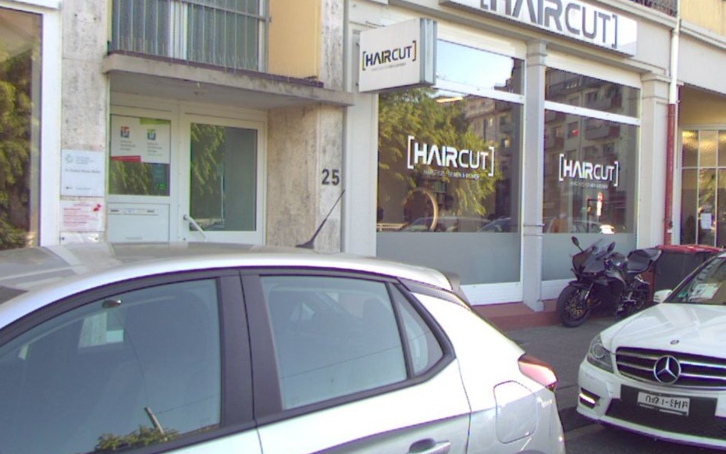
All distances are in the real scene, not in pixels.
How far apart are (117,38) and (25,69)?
34.0 inches

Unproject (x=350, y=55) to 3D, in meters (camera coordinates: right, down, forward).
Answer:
(-0.13, -1.69, 7.98)

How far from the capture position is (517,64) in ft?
34.0

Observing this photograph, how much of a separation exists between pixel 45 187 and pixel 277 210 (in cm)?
271

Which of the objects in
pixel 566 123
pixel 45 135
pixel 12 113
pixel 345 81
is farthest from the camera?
pixel 566 123

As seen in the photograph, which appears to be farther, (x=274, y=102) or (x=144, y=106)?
(x=274, y=102)

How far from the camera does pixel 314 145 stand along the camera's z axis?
25.5 ft

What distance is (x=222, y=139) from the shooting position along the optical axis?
29.9 ft

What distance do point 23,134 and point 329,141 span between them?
9.23 ft

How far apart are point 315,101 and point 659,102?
22.1ft

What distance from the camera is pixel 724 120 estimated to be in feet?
50.3

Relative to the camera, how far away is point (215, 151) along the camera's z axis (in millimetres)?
9241

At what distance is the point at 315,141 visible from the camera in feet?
25.3

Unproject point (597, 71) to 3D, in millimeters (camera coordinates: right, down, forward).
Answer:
(3412, -2175, 11309)

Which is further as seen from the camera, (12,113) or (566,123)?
(566,123)

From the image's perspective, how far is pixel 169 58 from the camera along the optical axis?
21.0ft

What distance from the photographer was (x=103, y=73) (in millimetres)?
6230

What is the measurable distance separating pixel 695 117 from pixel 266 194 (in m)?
10.6

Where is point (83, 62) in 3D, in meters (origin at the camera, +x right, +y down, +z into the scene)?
(-2.21, -1.25, 6.12)

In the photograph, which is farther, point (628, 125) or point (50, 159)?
point (628, 125)

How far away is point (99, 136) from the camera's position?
710 cm

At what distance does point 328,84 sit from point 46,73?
2.60 meters

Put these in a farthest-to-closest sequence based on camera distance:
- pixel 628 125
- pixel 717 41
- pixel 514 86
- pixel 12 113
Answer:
pixel 717 41 > pixel 628 125 > pixel 514 86 > pixel 12 113
